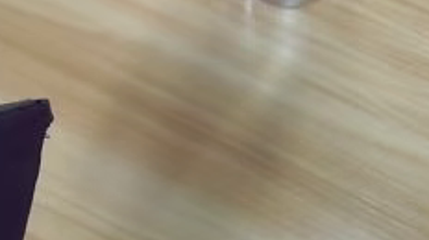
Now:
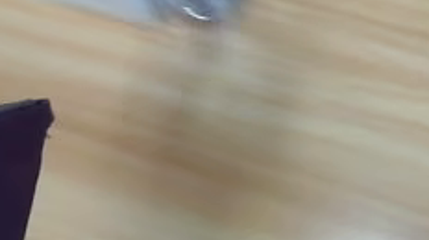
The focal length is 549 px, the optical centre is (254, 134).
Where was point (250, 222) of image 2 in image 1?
[297, 231]
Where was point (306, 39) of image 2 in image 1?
[388, 38]
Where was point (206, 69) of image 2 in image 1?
[272, 52]
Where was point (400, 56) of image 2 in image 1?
out of view
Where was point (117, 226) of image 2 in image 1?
[146, 210]
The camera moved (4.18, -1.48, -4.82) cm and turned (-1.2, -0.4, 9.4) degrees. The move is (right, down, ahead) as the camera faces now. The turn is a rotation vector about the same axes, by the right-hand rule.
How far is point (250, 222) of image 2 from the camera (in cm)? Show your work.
Match in image 1: (297, 231)
Lens distortion: small
Without the rotation = (297, 231) rotated by (1.2, 0.4, -9.4) degrees = (315, 211)
Shift in x = 315 - 250 = 65 px
Pixels from centre = 315 - 254 = 61 px
Depth = (focal length * move right - pixels from centre * move ahead) / shift = (549 * 4.18 - 61 * (-4.82)) / 65 = (2294.82 - (-294.02)) / 65 = 2588.84 / 65 = 39.8 cm
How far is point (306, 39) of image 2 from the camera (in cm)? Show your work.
Match in image 1: (388, 38)
Lens distortion: small
Without the rotation = (388, 38) rotated by (1.2, 0.4, -9.4) degrees = (374, 5)
Shift in x = 374 - 306 = 68 px
Pixels from centre = 374 - 254 = 120 px
Depth = (focal length * move right - pixels from centre * move ahead) / shift = (549 * 4.18 - 120 * (-4.82)) / 68 = (2294.82 - (-578.4)) / 68 = 2873.22 / 68 = 42.3 cm
